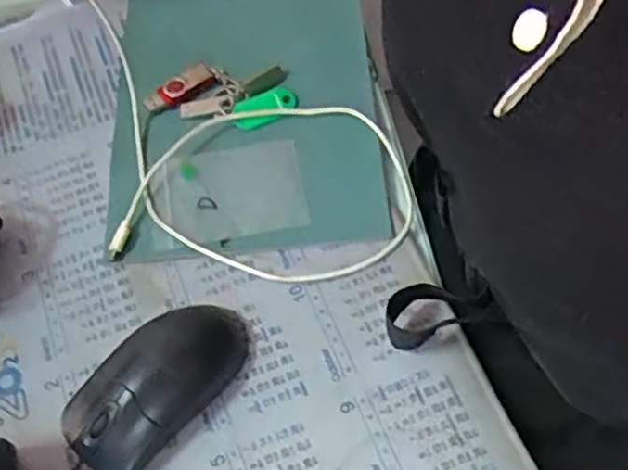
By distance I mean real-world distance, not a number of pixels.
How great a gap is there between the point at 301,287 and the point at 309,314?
0.061ft

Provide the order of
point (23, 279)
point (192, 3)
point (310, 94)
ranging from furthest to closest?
point (192, 3) > point (310, 94) > point (23, 279)

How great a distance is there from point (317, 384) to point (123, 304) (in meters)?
0.133

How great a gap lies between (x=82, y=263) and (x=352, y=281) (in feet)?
0.576

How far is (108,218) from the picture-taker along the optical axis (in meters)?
0.461

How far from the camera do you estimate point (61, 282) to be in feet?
1.436

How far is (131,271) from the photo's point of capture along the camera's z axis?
0.438 meters

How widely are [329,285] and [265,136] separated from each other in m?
0.126

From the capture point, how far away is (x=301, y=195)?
456mm

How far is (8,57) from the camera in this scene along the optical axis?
1.790 feet

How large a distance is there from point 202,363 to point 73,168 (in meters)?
0.189

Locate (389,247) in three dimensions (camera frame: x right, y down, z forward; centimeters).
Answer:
(4.8, 0.8, 43.3)

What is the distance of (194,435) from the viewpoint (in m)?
0.380

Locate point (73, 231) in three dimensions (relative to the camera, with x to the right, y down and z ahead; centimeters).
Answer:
(-16.0, -0.2, 45.8)

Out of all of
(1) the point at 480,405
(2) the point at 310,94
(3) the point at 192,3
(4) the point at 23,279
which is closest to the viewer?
(1) the point at 480,405

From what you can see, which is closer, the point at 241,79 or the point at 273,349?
the point at 273,349

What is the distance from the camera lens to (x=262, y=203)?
1.497 ft

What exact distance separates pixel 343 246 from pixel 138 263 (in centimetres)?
13.2

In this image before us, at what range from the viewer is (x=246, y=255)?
438 mm

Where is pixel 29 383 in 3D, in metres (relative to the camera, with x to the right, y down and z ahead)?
(-0.166, 0.087, 0.399)

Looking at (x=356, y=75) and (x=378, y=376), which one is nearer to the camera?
(x=378, y=376)

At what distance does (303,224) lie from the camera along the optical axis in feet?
1.462

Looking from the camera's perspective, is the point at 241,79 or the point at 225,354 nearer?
the point at 225,354
